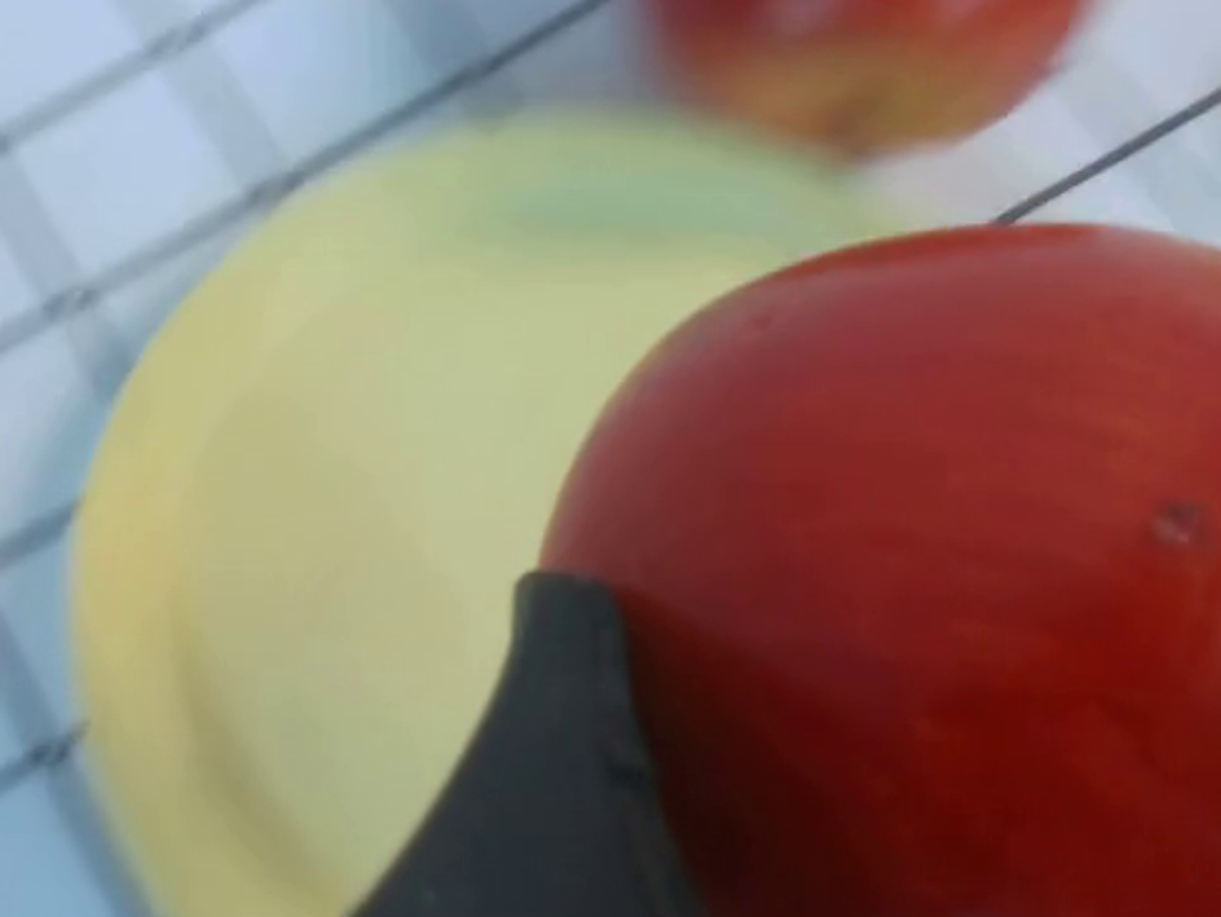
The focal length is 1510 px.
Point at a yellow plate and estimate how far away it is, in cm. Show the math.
Position in the image: (345, 438)
Endpoints: (111, 804), (652, 121)
Apparent size = sqrt((652 - 111)**2 + (804 - 121)**2) = 871 px
Real size ~ 15.7 cm
Depth = focal length * real size / apparent size = 1510 * 15.7 / 871 = 27.2 cm
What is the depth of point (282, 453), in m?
0.291
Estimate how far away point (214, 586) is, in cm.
28.7
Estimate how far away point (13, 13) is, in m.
0.327
